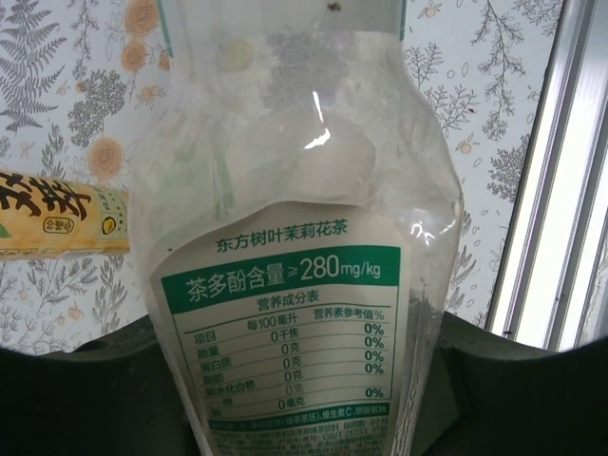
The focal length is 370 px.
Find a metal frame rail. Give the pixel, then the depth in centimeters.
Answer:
[560,171], 28.2 centimeters

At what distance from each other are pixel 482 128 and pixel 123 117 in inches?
13.16

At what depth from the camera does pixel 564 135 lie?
0.282 m

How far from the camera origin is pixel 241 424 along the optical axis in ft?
0.275

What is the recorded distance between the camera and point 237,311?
7.9 cm

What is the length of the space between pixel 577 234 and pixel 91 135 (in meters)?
0.448

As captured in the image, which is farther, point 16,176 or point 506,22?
point 506,22

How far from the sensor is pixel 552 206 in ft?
0.929

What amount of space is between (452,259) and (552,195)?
89mm

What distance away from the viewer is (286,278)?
0.258 ft

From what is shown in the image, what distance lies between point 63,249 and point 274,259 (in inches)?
9.99

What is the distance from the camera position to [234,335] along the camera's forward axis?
0.263ft

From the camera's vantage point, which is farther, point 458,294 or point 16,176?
point 458,294

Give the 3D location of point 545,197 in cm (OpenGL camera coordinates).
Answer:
(18.9, 2.4, -28.4)

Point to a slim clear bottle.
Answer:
(295, 286)

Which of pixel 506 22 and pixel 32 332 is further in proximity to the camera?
pixel 32 332

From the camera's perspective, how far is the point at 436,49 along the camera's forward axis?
30.5 cm

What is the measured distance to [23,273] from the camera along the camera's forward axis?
0.397m

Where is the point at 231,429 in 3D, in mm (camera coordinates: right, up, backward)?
(-16, -46, -84)
